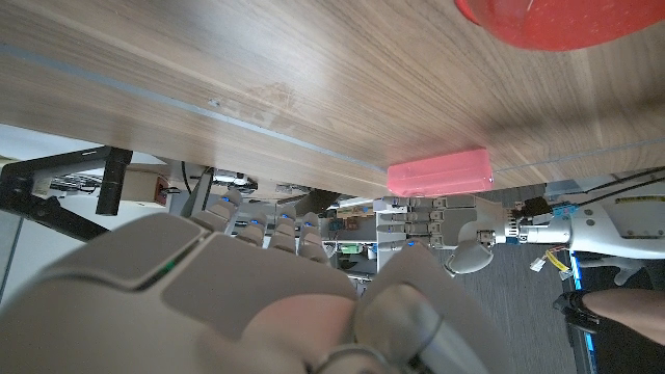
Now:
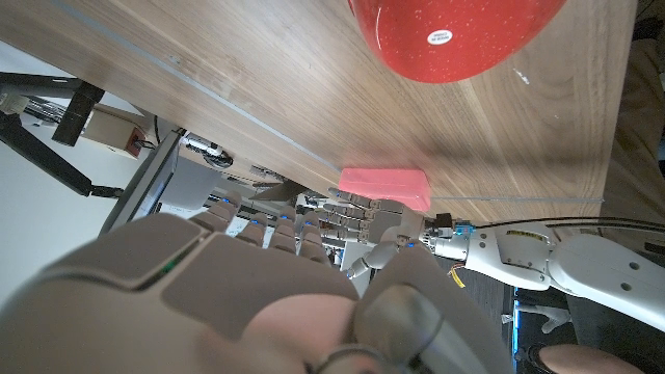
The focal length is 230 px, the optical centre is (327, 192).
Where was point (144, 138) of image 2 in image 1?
[168, 185]
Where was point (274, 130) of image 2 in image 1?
[316, 146]
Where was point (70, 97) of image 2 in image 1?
[102, 166]
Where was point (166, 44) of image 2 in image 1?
[207, 87]
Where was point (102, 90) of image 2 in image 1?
[130, 151]
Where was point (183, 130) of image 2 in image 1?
[211, 169]
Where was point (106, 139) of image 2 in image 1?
[135, 196]
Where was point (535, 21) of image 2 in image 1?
out of view
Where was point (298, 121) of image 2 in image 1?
[346, 131]
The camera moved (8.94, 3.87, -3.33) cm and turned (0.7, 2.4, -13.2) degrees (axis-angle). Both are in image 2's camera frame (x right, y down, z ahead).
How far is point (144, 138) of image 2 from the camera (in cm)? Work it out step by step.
Same point in image 1: (168, 185)
Lens distortion: small
Corrected for the turn = (168, 185) rotated by (-0.7, -2.4, 13.2) degrees = (159, 149)
Disparity in x = 159 - 144 = 15 px
Pixels from centre = 159 - 327 = -168 px
Depth = (focal length · move right - pixels from centre · move ahead) / disparity = (230 · 8.94 - (-168) · (-3.33)) / 15 = (2056.2 - 559.44) / 15 = 1496.76 / 15 = 99.8 cm
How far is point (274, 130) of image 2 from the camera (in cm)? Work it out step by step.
Same point in image 1: (316, 146)
Lens distortion: small
Corrected for the turn = (316, 146) rotated by (-0.7, -2.4, 13.2) degrees = (317, 146)
Disparity in x = 317 - 274 = 43 px
Pixels from centre = 317 - 327 = -10 px
Depth = (focal length · move right - pixels from centre · move ahead) / disparity = (230 · 8.94 - (-10) · (-3.33)) / 43 = (2056.2 - 33.3) / 43 = 2022.9 / 43 = 47.0 cm
